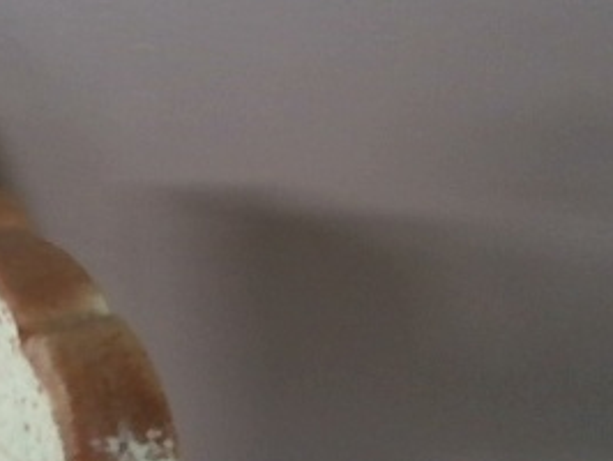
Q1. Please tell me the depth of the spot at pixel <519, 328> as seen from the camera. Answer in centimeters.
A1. Depth: 32.8 centimeters.

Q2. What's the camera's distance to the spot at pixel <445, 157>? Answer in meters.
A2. I'd estimate 0.316 meters.

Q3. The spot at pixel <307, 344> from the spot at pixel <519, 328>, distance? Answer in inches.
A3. Roughly 3.0 inches in a straight line.

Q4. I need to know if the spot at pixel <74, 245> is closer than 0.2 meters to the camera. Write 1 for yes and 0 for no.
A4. 0

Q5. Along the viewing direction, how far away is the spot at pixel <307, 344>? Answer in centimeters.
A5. It's 34.1 centimeters away.

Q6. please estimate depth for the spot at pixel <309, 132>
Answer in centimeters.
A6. 32.0 centimeters, roughly.

